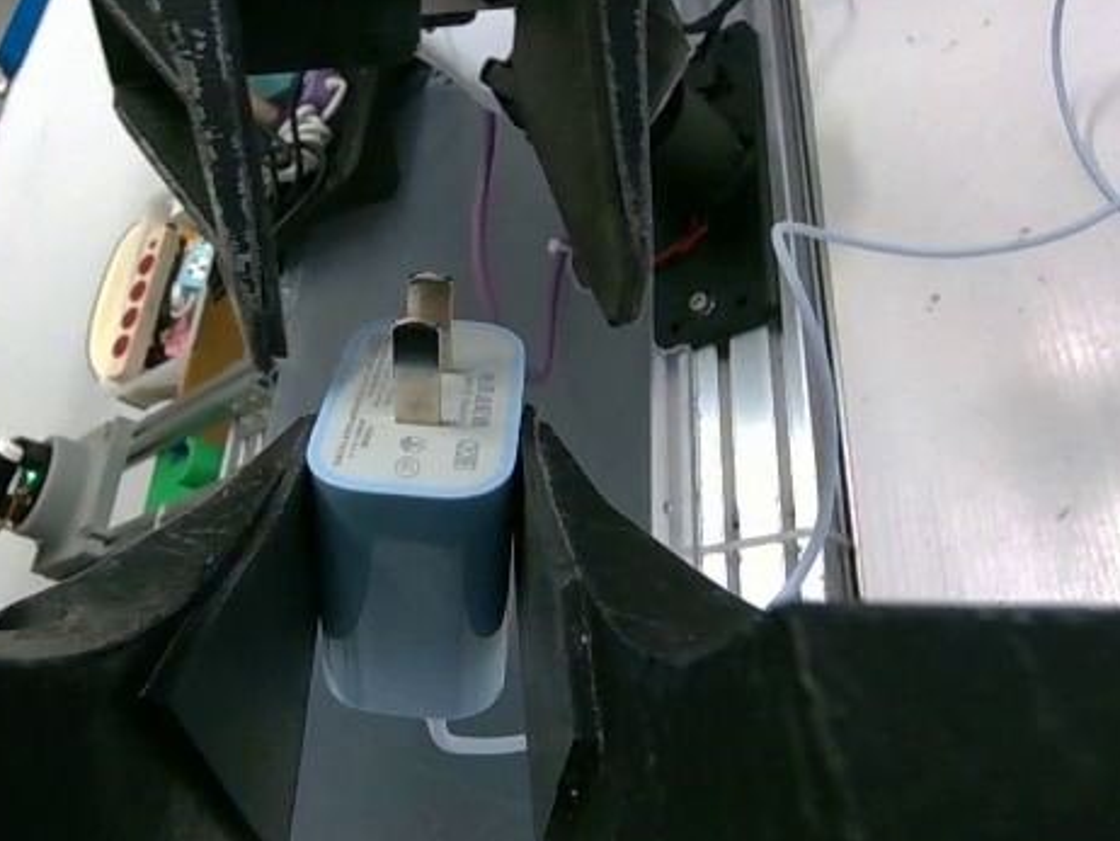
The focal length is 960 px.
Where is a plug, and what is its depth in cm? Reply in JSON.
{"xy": [413, 452], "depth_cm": 12.1}
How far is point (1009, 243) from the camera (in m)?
0.389
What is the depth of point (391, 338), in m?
0.142
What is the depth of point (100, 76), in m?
2.089
